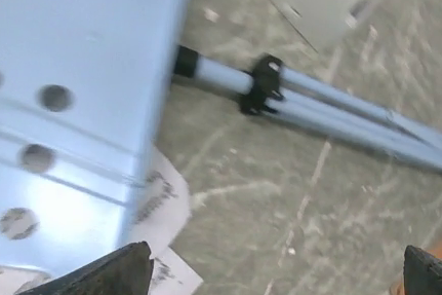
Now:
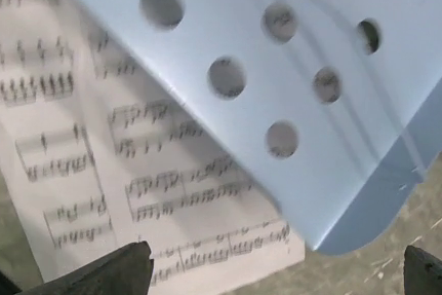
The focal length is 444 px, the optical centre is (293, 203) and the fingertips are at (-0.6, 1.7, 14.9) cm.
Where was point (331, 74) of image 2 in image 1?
[34, 147]
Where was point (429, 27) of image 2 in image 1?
[114, 56]
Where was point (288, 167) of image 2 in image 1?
[37, 240]
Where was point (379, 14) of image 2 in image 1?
[55, 78]
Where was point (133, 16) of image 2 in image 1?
out of view
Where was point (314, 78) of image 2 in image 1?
[19, 160]
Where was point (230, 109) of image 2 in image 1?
out of view
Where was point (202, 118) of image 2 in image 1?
out of view
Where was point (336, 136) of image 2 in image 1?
[72, 189]
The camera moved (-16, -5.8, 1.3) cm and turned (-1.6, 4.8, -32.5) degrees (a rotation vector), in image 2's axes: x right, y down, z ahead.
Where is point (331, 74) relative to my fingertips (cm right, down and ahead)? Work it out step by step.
In image 1: (34, 147)
Lens distortion: small
Without the rotation = (34, 147) rotated by (1.6, -4.8, 32.5) degrees = (61, -17)
Shift in x = 61 − 331 = -270 px
Pixels from centre = 61 − 293 = -232 px
Depth = (focal length × move right − pixels from centre × move ahead) ÷ shift = (444 × (-16) − (-232) × 1.3) ÷ (-270) = (-7104 − (-301.6)) ÷ (-270) = -6802.4 ÷ (-270) = 25.2 cm
Right of the camera = (x − centre x) × depth ÷ focal length = (331 − 293) × 25.2 ÷ 444 = 2.2 cm
Down from the camera = (y − centre y) × depth ÷ focal length = (74 − 203) × 25.2 ÷ 444 = -7.3 cm
Offset = (right, down, depth) − fingertips = (2.2, -7.3, 25.2) − (-0.6, 1.7, 14.9) = (2.8, -9.0, 10.3) cm
Would closing now pinch that exact spot? no
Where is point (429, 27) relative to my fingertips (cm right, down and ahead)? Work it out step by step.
In image 1: (114, 56)
Lens distortion: small
Without the rotation = (114, 56) rotated by (1.6, -4.8, 32.5) degrees = (186, -49)
Shift in x = 186 − 429 = -243 px
Pixels from centre = 186 − 293 = -107 px
Depth = (focal length × move right − pixels from centre × move ahead) ÷ shift = (444 × (-16) − (-107) × 1.3) ÷ (-243) = (-7104 − (-139.1)) ÷ (-243) = -6964.9 ÷ (-243) = 28.7 cm
Right of the camera = (x − centre x) × depth ÷ focal length = (429 − 293) × 28.7 ÷ 444 = 8.8 cm
Down from the camera = (y − centre y) × depth ÷ focal length = (27 − 203) × 28.7 ÷ 444 = -11.4 cm
Offset = (right, down, depth) − fingertips = (8.8, -11.4, 28.7) − (-0.6, 1.7, 14.9) = (9.4, -13.1, 13.8) cm
Would closing now pinch that exact spot? no
